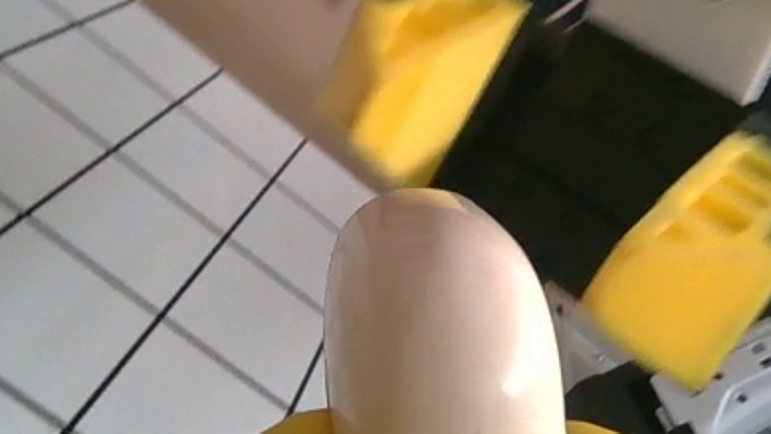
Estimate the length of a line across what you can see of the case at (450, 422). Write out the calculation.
True size ≈ 2.2 cm
Edges: (333, 431), (563, 414)
Size in pixels = sqrt((563 - 333)^2 + (431 - 414)^2) = 231 px
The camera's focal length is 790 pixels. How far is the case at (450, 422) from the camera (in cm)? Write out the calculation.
Distance = focal length * true size / size in pixels = 790 * 2.2 / 231 = 7.5 cm
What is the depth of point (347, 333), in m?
0.076
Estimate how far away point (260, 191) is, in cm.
63.5
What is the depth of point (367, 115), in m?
0.152
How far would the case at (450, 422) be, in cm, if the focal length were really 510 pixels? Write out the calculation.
Distance = focal length * true size / size in pixels = 510 * 2.2 / 231 = 4.9 cm
